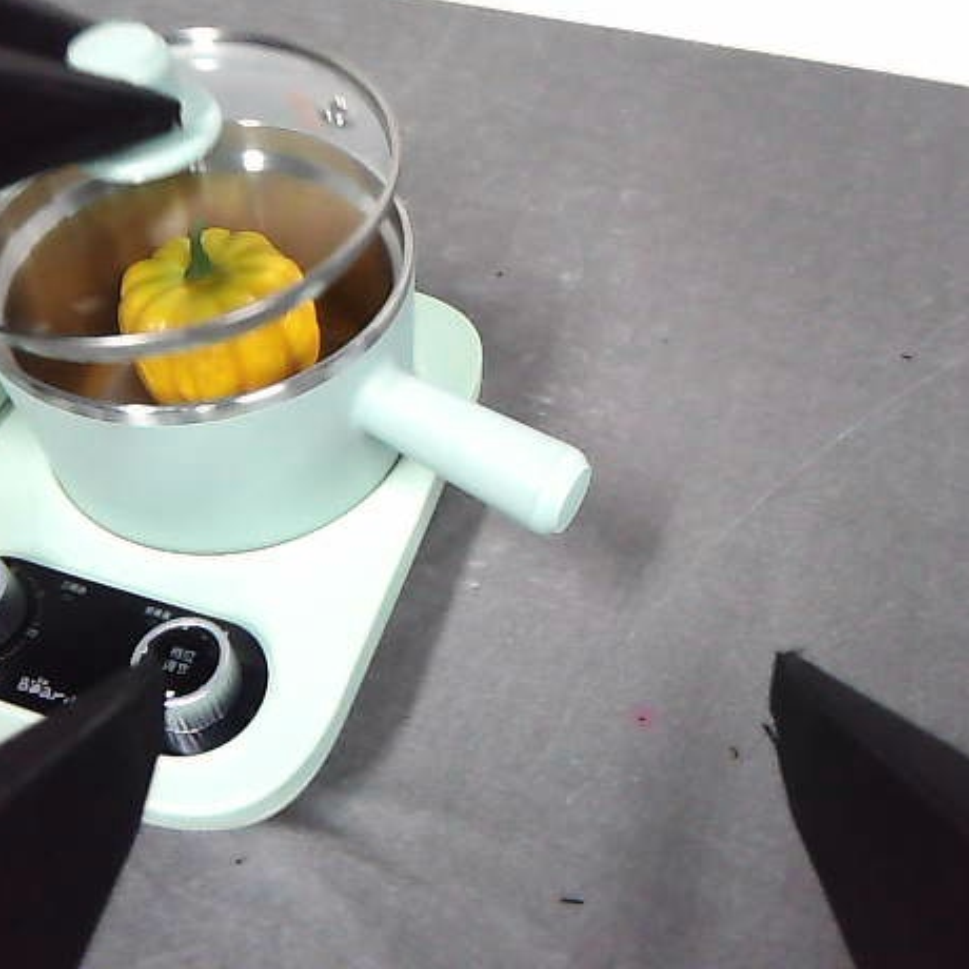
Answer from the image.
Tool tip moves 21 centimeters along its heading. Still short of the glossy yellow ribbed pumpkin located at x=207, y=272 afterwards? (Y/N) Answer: Y
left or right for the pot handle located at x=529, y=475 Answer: right
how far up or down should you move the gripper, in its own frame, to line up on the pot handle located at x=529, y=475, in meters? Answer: down 0.044
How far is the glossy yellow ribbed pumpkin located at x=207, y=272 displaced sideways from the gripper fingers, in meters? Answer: left 0.104
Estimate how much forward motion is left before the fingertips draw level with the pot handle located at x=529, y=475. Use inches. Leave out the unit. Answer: 7.1
